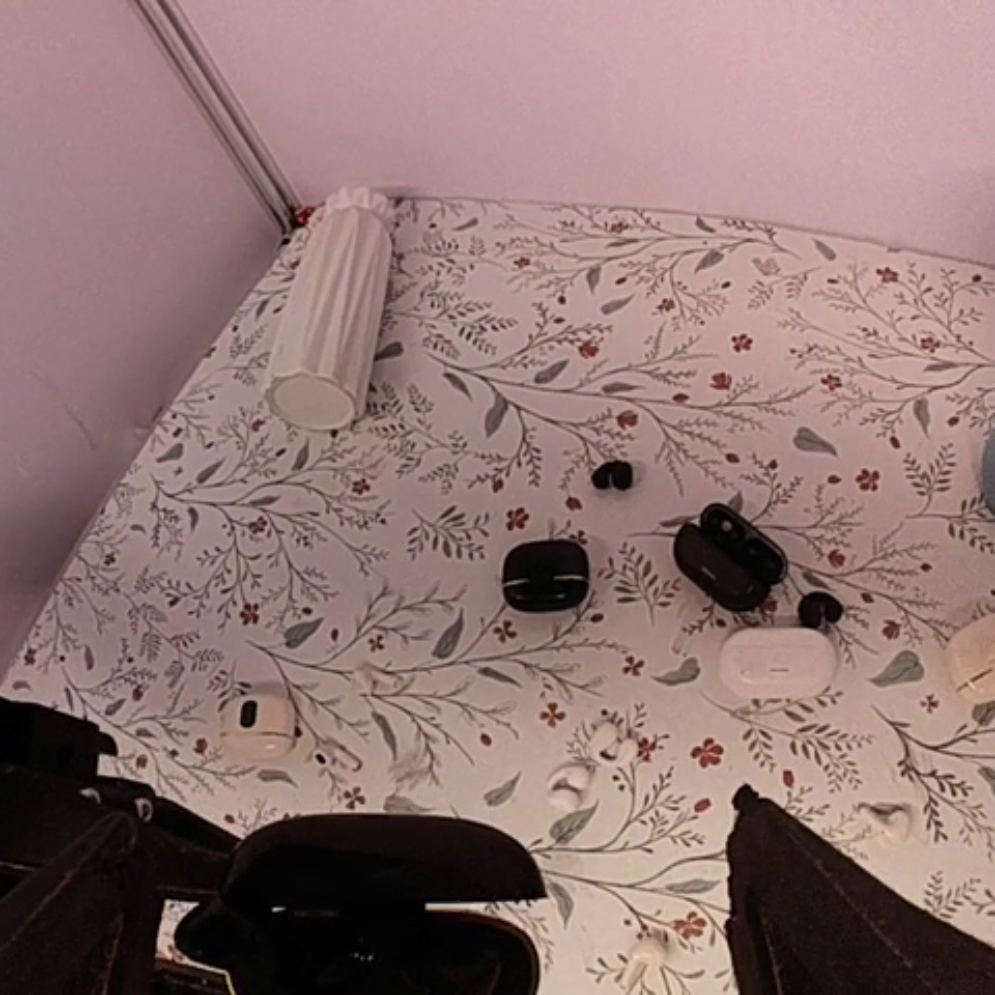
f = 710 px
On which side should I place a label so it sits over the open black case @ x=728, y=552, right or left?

right

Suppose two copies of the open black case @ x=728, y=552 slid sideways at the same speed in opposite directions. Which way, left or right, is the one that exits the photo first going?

right

